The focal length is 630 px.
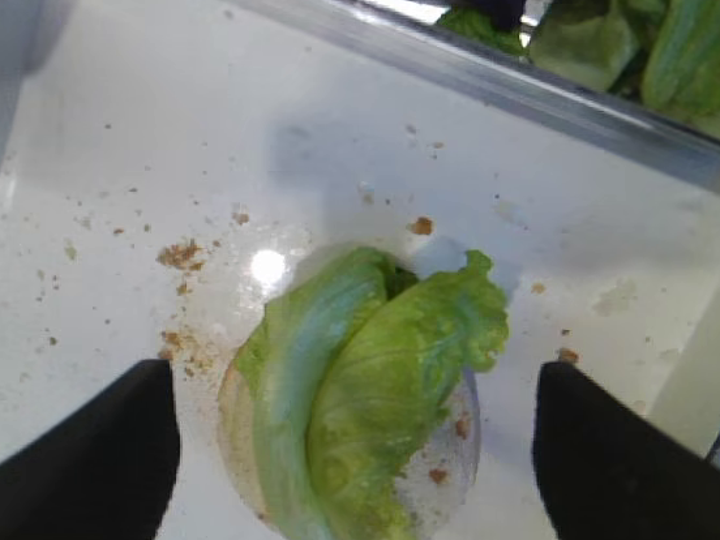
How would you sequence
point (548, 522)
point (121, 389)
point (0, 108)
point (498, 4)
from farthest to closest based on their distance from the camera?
point (548, 522) > point (0, 108) > point (498, 4) > point (121, 389)

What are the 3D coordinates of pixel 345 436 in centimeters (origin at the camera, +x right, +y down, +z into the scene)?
(-0.4, 4.9, 19.1)

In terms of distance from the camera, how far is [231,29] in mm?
198

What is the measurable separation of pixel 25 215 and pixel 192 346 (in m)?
0.072

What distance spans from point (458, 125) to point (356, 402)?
0.091 meters

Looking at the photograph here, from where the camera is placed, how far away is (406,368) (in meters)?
0.183

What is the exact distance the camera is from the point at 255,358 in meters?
0.198

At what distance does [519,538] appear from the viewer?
23.7 cm

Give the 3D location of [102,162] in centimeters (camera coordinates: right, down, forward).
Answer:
(-8.6, -3.6, 21.2)

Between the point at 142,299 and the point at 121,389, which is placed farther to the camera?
the point at 142,299

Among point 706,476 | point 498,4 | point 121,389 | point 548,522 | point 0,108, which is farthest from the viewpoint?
point 548,522

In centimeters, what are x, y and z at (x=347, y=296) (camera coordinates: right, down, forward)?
(-0.4, 0.8, 18.9)

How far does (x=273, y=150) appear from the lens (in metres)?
0.207

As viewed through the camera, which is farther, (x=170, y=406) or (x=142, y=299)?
(x=142, y=299)

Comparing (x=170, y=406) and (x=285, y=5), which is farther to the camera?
(x=285, y=5)

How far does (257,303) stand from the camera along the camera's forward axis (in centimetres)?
22.1

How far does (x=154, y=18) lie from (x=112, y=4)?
1.4cm

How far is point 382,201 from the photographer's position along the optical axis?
208mm

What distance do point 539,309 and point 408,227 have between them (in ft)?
0.169

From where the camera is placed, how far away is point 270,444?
0.195 meters

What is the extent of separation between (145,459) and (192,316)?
0.400 ft

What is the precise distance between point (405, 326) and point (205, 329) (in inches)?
3.12

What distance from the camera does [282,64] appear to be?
7.87 inches
